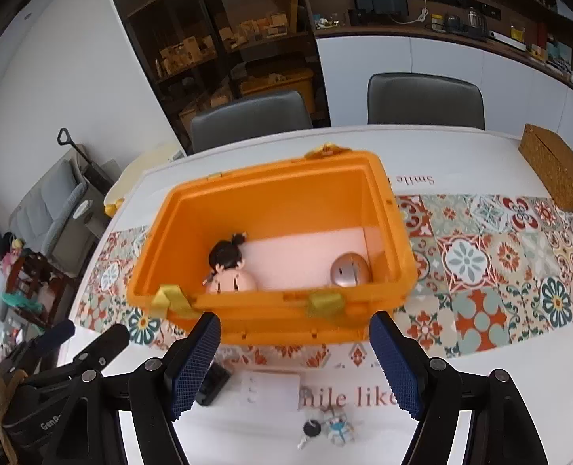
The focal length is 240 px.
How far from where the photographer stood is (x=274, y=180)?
0.310 metres

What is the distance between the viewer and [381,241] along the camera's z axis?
22.6 centimetres

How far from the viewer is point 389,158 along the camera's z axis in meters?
0.495

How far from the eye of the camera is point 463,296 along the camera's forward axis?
271 mm

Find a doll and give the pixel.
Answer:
(230, 272)

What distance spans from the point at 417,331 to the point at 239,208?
29.9cm

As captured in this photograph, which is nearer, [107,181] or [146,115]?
[146,115]

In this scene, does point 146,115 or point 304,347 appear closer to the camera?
point 304,347

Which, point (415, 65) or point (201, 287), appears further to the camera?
point (415, 65)

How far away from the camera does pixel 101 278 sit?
0.482m

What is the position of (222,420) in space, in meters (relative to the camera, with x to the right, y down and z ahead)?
(-0.088, 0.246, 0.244)

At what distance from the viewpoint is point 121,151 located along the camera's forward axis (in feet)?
5.336

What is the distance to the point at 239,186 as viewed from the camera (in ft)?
1.049

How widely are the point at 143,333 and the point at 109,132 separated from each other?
74.98 inches

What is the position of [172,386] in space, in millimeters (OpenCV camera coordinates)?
(-39, 51, 64)

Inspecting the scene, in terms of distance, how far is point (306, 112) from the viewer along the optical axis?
632 millimetres

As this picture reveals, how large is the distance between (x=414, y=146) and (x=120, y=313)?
0.757m

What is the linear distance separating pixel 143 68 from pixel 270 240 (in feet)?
4.031

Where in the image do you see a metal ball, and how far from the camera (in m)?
(349, 274), 0.298 m
